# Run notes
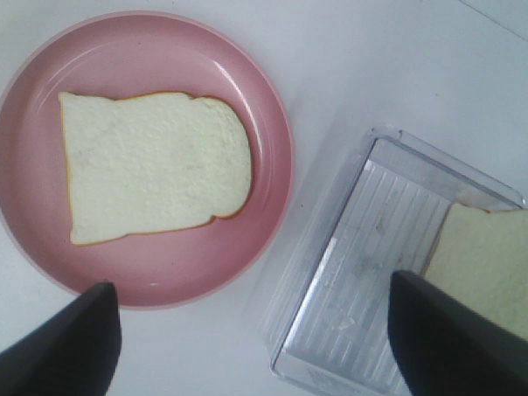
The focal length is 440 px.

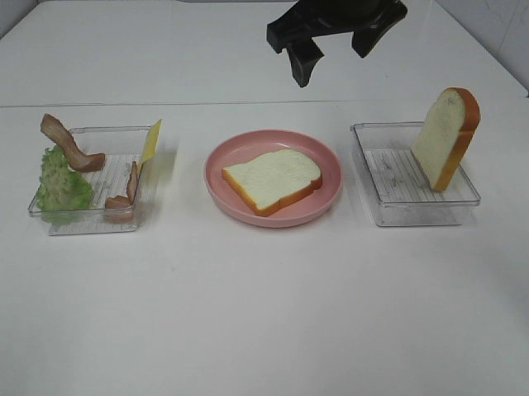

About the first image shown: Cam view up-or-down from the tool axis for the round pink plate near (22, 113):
Up
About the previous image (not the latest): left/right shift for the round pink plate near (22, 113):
15.1 centimeters to the left
